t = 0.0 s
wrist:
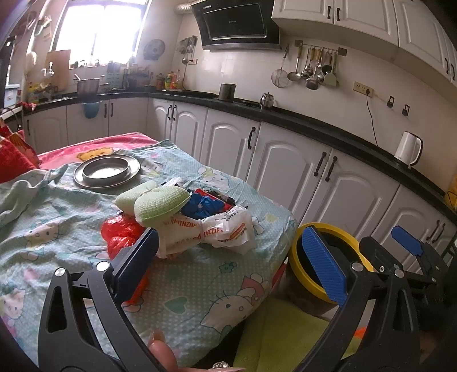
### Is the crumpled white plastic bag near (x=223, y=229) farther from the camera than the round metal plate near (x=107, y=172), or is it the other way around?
the round metal plate

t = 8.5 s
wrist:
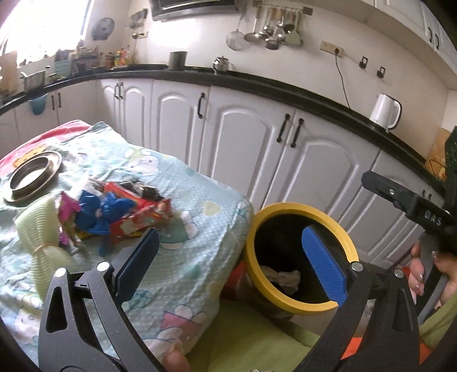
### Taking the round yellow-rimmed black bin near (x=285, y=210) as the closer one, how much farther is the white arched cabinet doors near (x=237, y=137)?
approximately 380 mm

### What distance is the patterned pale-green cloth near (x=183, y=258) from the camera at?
approximately 202 mm

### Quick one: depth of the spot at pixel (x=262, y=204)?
approximately 896 mm

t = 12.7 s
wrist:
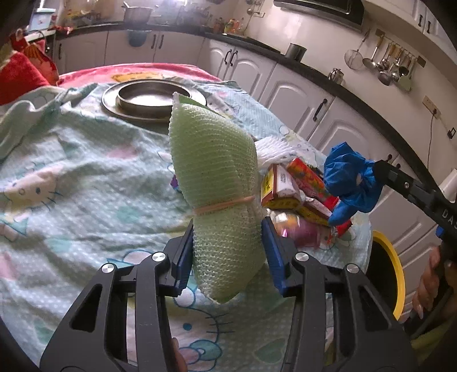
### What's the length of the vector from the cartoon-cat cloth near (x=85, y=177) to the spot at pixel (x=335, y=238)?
approximately 316 mm

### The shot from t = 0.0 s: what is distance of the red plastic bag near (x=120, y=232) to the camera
approximately 207 mm

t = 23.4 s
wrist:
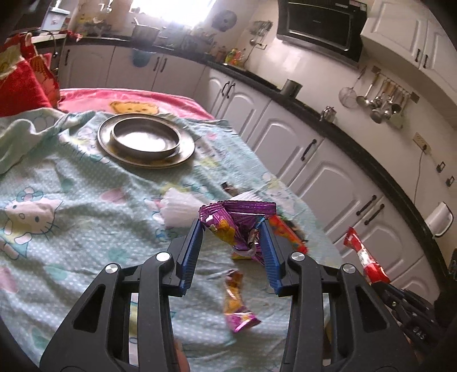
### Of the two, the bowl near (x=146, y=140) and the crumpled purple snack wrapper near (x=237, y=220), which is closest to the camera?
the crumpled purple snack wrapper

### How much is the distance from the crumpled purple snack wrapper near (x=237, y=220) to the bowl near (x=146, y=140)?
approximately 275 mm

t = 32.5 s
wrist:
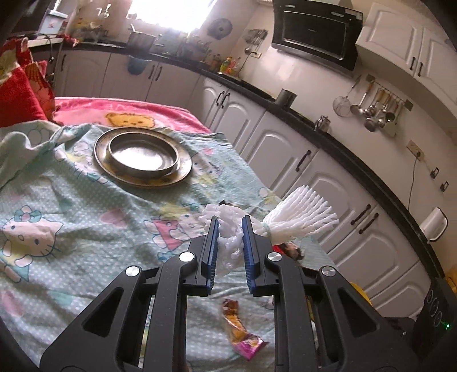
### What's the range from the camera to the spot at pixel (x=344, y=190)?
approximately 684 mm

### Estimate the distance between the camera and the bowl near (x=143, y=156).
approximately 309 mm

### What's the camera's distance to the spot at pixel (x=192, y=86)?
approximately 1411 mm

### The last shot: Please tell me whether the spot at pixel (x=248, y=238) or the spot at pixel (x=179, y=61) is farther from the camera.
the spot at pixel (x=179, y=61)

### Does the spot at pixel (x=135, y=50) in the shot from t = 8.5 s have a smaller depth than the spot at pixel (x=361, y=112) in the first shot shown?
no

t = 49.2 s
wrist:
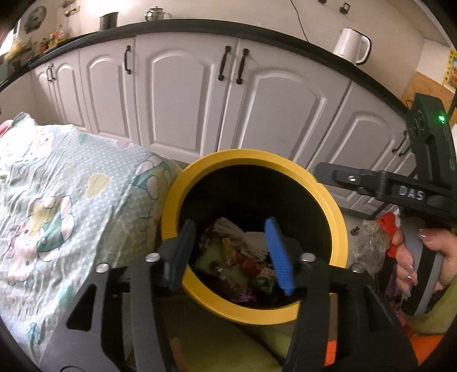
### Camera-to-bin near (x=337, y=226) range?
approximately 231 mm

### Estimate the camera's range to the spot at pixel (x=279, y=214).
approximately 356 mm

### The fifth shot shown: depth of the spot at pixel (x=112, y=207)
approximately 196 mm

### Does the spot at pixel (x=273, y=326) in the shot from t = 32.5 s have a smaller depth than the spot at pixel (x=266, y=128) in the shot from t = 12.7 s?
yes

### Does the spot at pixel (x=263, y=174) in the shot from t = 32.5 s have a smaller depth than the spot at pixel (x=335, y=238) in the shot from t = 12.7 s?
no

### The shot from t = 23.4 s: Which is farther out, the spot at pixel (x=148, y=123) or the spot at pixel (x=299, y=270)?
the spot at pixel (x=148, y=123)

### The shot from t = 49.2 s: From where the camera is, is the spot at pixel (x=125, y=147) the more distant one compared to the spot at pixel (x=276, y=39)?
no

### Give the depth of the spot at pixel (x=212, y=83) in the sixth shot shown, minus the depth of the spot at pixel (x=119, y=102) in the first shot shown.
-710 mm

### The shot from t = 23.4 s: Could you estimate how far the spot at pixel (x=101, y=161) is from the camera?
approximately 203 mm

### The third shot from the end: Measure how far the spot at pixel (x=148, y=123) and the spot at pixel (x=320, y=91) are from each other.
approximately 1395 mm

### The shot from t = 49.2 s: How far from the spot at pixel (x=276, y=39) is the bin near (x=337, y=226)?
approximately 511 mm

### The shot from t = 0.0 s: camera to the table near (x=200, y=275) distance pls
approximately 223 mm

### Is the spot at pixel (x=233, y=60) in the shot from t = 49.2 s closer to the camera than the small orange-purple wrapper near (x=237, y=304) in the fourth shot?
no

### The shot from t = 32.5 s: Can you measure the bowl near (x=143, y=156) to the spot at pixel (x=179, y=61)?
approximately 1323 mm

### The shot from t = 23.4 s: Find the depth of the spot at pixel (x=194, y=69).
approximately 1310 mm

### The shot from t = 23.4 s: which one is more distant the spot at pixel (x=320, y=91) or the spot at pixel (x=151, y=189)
the spot at pixel (x=320, y=91)

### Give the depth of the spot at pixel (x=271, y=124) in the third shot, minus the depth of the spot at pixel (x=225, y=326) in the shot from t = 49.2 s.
200 mm

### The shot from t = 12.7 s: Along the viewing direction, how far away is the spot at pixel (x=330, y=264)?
approximately 173 mm

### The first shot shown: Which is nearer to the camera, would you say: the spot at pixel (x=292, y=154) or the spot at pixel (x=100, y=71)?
the spot at pixel (x=292, y=154)

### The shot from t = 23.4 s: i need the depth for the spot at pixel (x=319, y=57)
approximately 1097 mm

